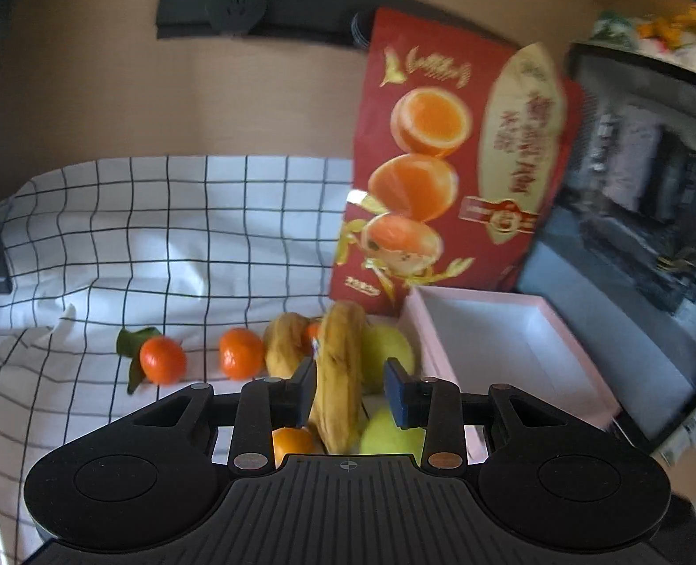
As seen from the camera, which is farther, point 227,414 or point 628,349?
point 628,349

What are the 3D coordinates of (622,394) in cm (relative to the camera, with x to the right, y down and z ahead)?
(32.4, 13.1, 27.2)

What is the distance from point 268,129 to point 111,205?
0.209 meters

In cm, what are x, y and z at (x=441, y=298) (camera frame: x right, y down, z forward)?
(10.5, 1.8, 36.1)

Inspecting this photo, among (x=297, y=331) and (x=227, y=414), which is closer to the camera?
(x=227, y=414)

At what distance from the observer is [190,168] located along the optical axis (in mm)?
330

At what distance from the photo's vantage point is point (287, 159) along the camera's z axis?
0.360 m

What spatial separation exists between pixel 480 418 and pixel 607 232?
0.420m

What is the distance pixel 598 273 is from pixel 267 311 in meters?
0.447

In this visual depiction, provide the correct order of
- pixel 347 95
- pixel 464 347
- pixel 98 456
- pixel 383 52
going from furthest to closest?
pixel 464 347
pixel 347 95
pixel 383 52
pixel 98 456

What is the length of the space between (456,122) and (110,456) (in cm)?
34.5

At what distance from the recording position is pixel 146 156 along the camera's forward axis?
1.000 feet

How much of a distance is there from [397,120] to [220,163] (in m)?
0.199

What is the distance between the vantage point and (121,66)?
0.235 metres

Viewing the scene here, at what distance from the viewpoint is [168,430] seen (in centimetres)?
6.2

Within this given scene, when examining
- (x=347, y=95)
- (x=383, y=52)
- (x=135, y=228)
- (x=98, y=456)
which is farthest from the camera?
(x=347, y=95)

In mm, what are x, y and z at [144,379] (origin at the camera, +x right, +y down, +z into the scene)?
(-192, 91, 261)

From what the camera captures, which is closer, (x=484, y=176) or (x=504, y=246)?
(x=484, y=176)

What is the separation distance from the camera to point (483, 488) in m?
0.047

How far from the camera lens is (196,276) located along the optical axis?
323 mm

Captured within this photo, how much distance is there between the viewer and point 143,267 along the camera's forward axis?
310 millimetres

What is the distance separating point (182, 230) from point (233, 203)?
72 mm

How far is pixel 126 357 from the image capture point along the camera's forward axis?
0.263 m
